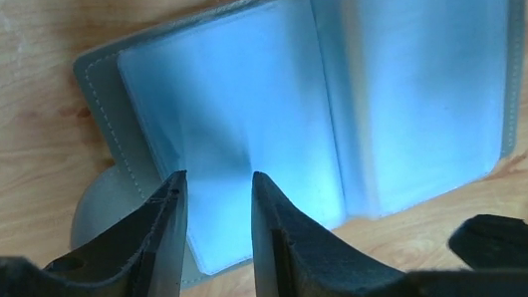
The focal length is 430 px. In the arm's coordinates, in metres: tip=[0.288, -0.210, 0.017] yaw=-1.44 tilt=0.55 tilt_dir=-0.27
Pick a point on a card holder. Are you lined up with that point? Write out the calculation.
Card holder: pixel (336, 84)
Spot straight below the gripper: (217, 177)
Error right in the image ≈ 0.041 m
Error up in the image ≈ 0.032 m
Image right, in the arm's axes = (cos(yaw), sin(yaw)) = (cos(-1.44), sin(-1.44)) = (0.130, -0.991)
Image up, in the arm's axes = (-sin(yaw), cos(yaw)) = (0.991, 0.130)
Move = error right × image right + error up × image up = 0.041 × (0.130, -0.991) + 0.032 × (0.991, 0.130) = (0.037, -0.036) m
New position = tip + move = (0.288, -0.210) + (0.037, -0.036) = (0.325, -0.246) m
Length of the move = √(0.037² + (-0.036)²) = 0.052 m
Lined up (within 0.02 m)? 0.052 ≥ 0.02, so no
